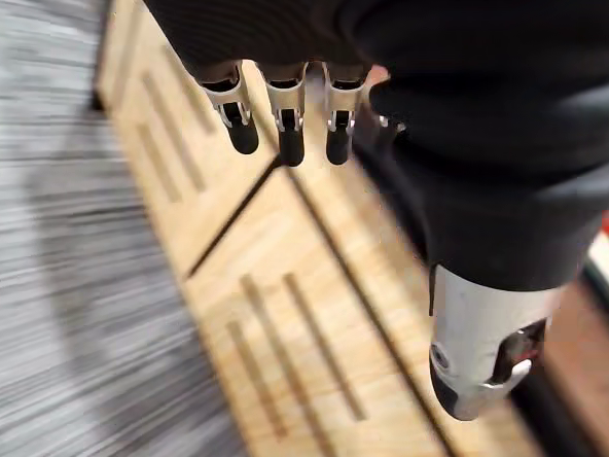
distance camera to the stand at (282, 320):
45.4 cm
distance camera to the spot at pixel (263, 177):
43.2 cm
distance camera to the spot at pixel (348, 441):
40.1 cm
distance camera to the spot at pixel (296, 70):
12.2 cm
